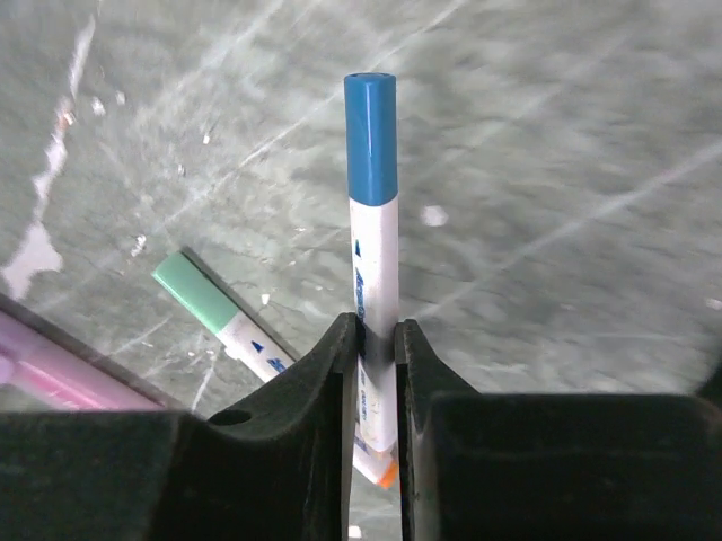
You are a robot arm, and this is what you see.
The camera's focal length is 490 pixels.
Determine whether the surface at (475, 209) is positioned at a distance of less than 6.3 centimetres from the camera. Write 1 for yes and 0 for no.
0
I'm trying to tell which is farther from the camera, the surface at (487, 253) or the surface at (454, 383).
surface at (487, 253)
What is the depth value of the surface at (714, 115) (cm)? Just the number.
12.9
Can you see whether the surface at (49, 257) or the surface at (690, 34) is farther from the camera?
surface at (49, 257)
